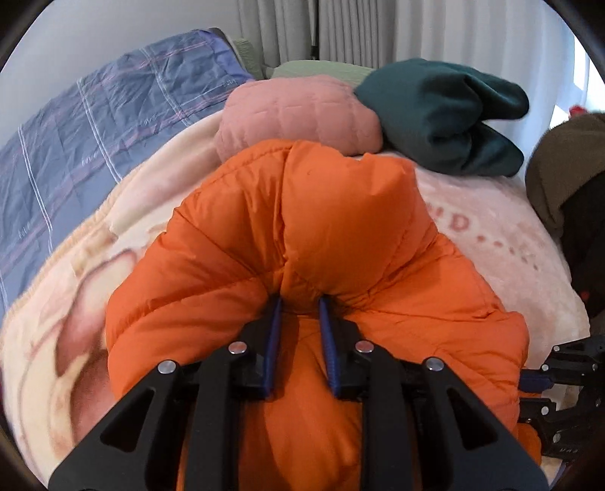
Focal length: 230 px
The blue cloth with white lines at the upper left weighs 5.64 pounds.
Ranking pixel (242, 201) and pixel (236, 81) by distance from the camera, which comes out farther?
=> pixel (236, 81)
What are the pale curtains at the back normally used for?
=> They are normally used to cover a window and block light or give privacy.
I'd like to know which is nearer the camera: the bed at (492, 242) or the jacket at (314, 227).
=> jacket
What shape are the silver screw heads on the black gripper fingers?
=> The screw heads are round.
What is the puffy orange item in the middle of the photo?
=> A padded garment, like a puffer jacket
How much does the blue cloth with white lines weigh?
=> The blue cloth with white lines weighs 5.64 pounds.
